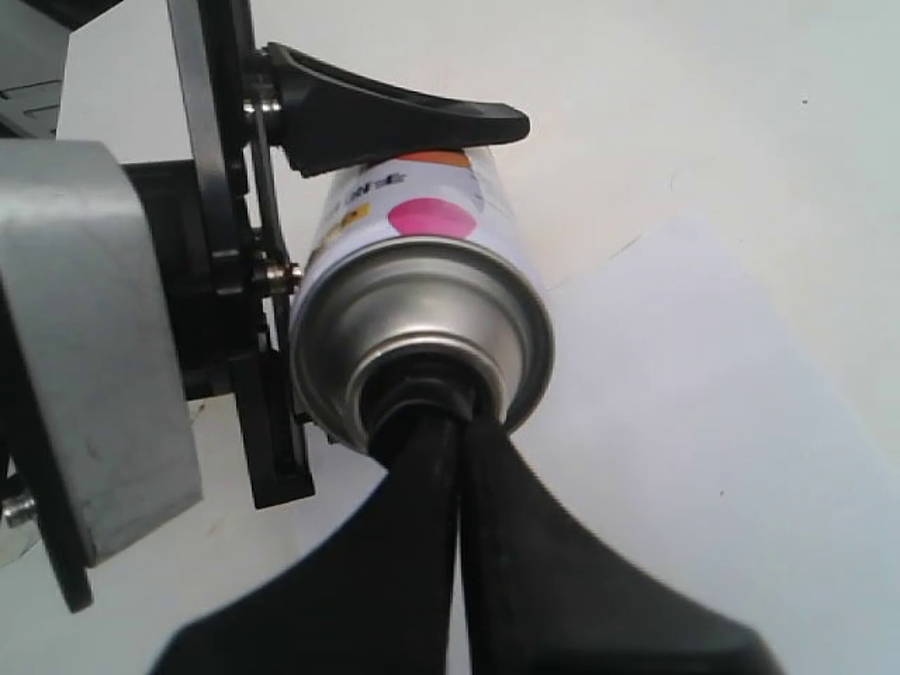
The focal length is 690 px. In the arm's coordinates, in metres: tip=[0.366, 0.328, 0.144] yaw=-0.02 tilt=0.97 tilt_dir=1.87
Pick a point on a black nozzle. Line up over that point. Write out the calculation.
Black nozzle: at (405, 377)
Where the gripper would land: (629, 619)
Offset right in the picture ≈ -0.007 m
Offset up in the picture ≈ 0.022 m
Picture right, in the arm's axes = (cos(yaw), sin(yaw)) = (cos(-0.02), sin(-0.02)) = (1.000, -0.020)
Picture up, in the arm's axes = (-sin(yaw), cos(yaw)) = (0.020, 1.000)
Move = offset right × picture right + offset up × picture up = -0.007 × (1.000, -0.020) + 0.022 × (0.020, 1.000) = (-0.007, 0.022) m
Goal = tip + move = (0.366, 0.328) + (-0.007, 0.022) = (0.359, 0.350) m
Distance to move = √((-0.007)² + 0.022²) = 0.023 m
Lined up before the move (within 0.02 m)? 0.023 ≥ 0.02, so no
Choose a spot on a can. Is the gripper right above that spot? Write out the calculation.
Can: at (423, 301)
Where the gripper would land: (629, 619)
Offset right in the picture ≈ -0.004 m
Offset up in the picture ≈ 0.038 m
Picture right, in the arm's axes = (cos(yaw), sin(yaw)) = (cos(-0.02), sin(-0.02)) = (1.000, -0.020)
Picture up, in the arm's axes = (-sin(yaw), cos(yaw)) = (0.020, 1.000)
Move = offset right × picture right + offset up × picture up = -0.004 × (1.000, -0.020) + 0.038 × (0.020, 1.000) = (-0.003, 0.038) m
Goal = tip + move = (0.366, 0.328) + (-0.003, 0.038) = (0.363, 0.366) m
Distance to move = √((-0.003)² + 0.038²) = 0.038 m
Lined up (within 0.02 m)? 0.038 ≥ 0.02, so no
